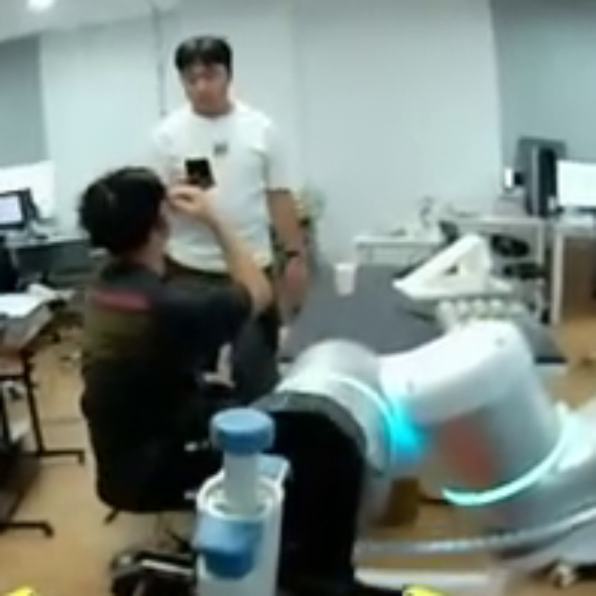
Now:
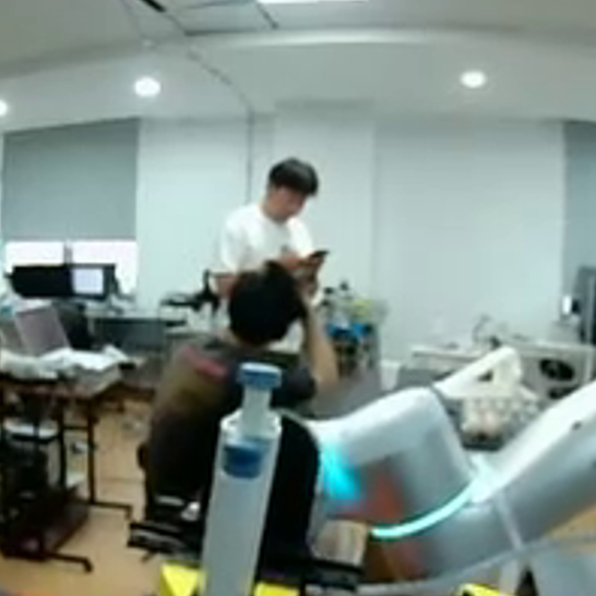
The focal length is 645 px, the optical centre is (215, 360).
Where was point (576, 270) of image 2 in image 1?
[516, 142]
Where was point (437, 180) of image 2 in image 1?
[360, 61]
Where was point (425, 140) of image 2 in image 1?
[343, 21]
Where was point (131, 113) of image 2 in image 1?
[28, 29]
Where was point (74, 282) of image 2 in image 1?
out of view
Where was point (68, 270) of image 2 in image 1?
out of view
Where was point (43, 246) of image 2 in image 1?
out of view
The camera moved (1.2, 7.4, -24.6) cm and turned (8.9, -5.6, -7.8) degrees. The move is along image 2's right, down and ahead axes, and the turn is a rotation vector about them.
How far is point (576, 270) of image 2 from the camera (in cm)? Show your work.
Match in image 1: (516, 142)
Lens distortion: too large to triangulate
Depth by eye ≈ 460.3 cm
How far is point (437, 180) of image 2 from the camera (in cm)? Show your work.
Match in image 1: (360, 61)
Lens distortion: too large to triangulate
Depth by eye ≈ 484.8 cm
